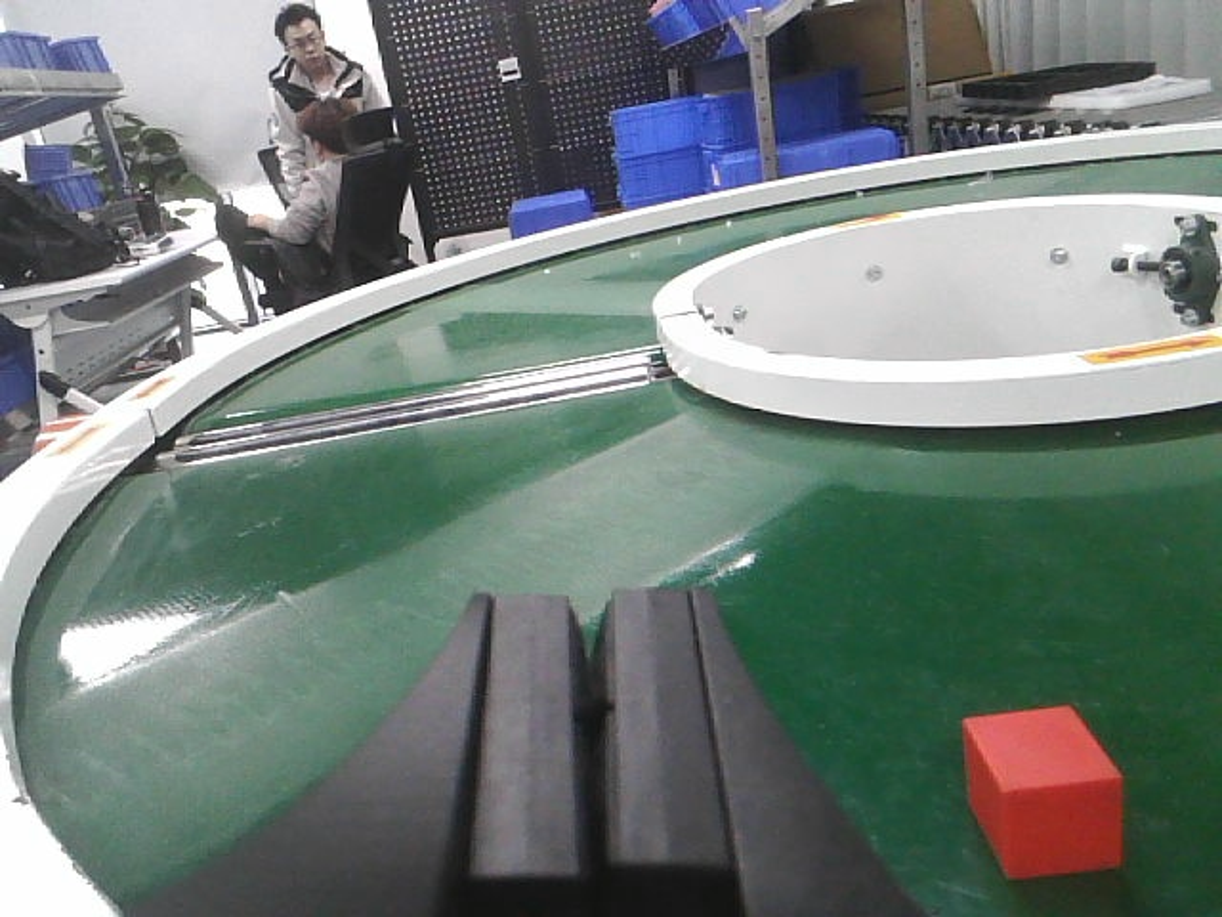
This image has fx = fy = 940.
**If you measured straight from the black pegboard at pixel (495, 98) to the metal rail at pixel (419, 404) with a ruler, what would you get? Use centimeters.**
About 387.4 cm apart.

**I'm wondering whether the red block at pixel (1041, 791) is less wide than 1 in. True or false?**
False.

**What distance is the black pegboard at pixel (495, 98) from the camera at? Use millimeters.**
The camera is 4456 mm from the black pegboard at pixel (495, 98).

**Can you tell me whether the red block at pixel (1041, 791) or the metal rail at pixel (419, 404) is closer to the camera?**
The red block, by the look of it.

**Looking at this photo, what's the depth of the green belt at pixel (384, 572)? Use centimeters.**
It's about 57.1 cm away.

